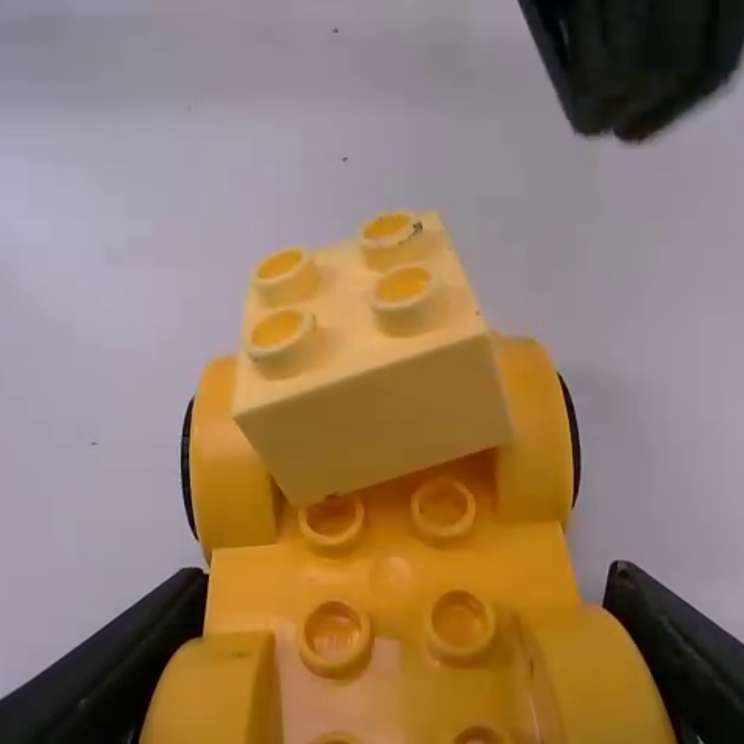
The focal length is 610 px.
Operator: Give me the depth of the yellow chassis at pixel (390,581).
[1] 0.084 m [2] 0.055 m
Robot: [1] 0.084 m
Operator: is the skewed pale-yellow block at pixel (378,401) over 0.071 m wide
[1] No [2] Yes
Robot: [1] No
